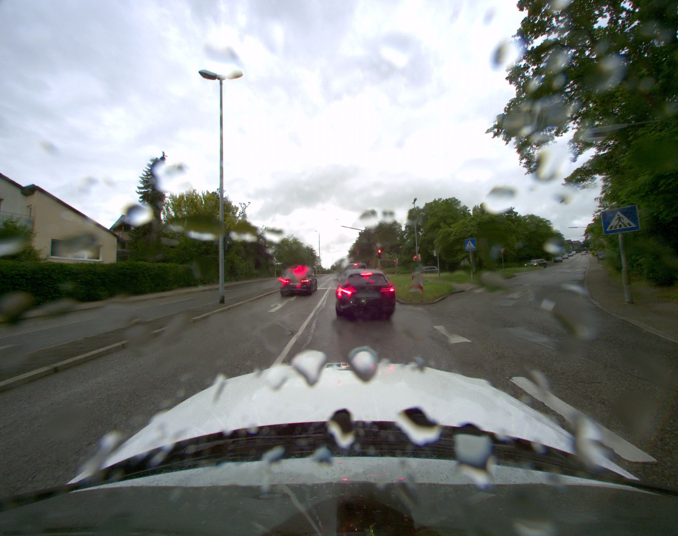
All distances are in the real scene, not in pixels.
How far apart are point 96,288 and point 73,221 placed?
12.0 meters

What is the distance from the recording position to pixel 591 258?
912 cm

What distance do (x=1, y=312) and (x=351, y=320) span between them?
1501 cm

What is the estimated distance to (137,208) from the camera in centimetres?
2884

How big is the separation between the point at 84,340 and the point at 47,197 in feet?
79.3

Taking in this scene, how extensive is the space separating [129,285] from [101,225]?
1119 centimetres

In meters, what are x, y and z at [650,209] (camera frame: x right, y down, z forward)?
(9.84, -1.79, 8.13)

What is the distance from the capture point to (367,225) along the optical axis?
72.2m

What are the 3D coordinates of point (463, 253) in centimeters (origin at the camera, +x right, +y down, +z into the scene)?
(993, -101, 2095)

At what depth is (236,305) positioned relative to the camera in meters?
10.7

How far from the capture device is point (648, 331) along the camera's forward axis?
5339 mm

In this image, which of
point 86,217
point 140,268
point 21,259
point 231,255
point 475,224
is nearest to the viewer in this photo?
point 21,259

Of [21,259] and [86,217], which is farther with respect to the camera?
[86,217]

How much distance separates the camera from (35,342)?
5722mm

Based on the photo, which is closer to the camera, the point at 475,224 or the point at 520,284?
the point at 520,284

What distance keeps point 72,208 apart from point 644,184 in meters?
34.5

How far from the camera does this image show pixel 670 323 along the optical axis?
220 inches

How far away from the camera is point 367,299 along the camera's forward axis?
7400mm

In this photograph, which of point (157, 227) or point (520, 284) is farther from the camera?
point (157, 227)

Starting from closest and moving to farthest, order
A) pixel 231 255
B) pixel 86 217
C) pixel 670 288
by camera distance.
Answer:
1. pixel 670 288
2. pixel 86 217
3. pixel 231 255

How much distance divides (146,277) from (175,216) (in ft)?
37.3

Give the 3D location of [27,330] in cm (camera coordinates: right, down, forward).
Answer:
(-909, 182, 730)

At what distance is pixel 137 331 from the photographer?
6.04 meters
